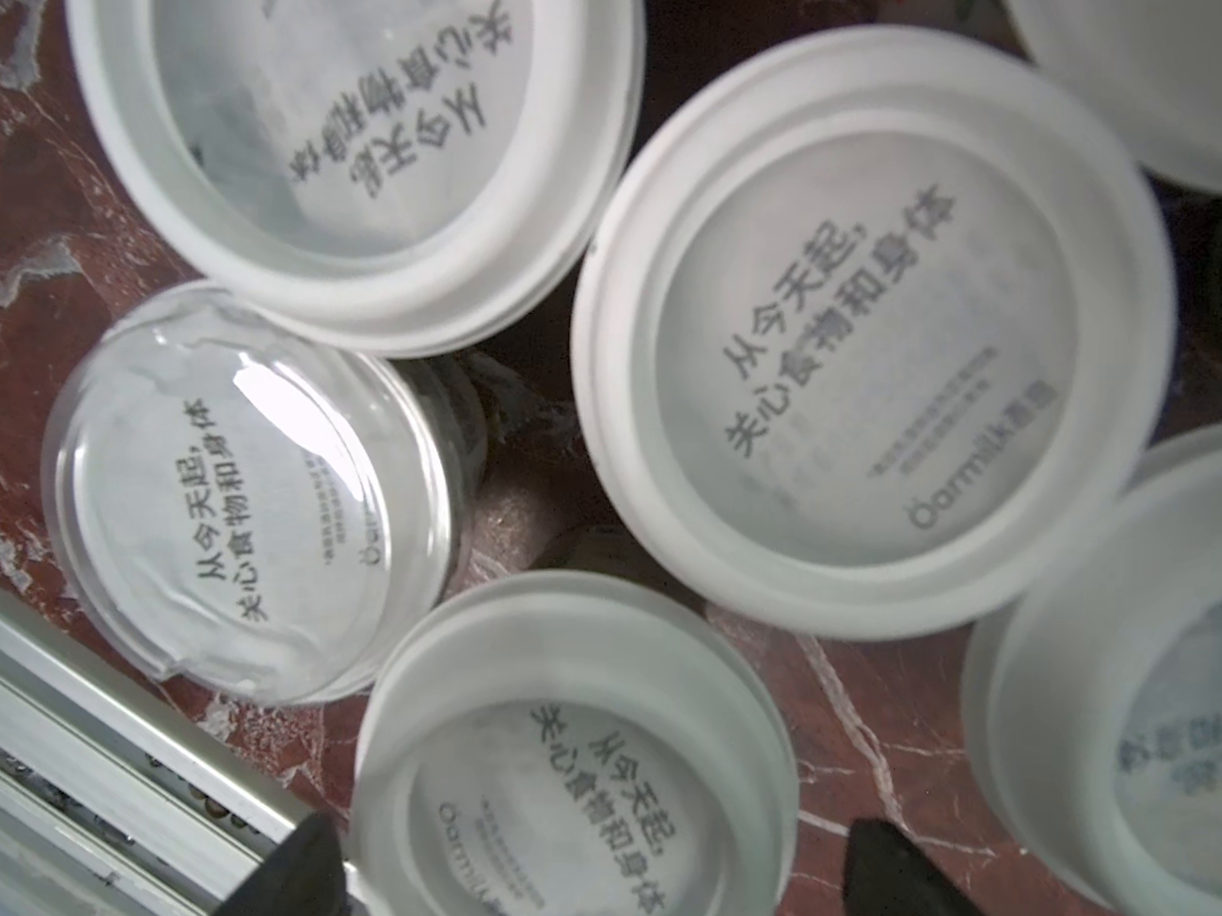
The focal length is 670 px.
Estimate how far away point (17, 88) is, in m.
0.164
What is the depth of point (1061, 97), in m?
0.073
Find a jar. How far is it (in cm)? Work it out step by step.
Pixel: (572, 817)
Edge pixels: (358, 740), (787, 876)
Apparent span = √((787 - 358)² + (876 - 740)²) = 450 px
Physical span ≈ 6.8 cm
Depth = focal length × physical span / apparent span = 670 × 6.8 / 450 = 10.1 cm
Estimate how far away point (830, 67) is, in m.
0.076
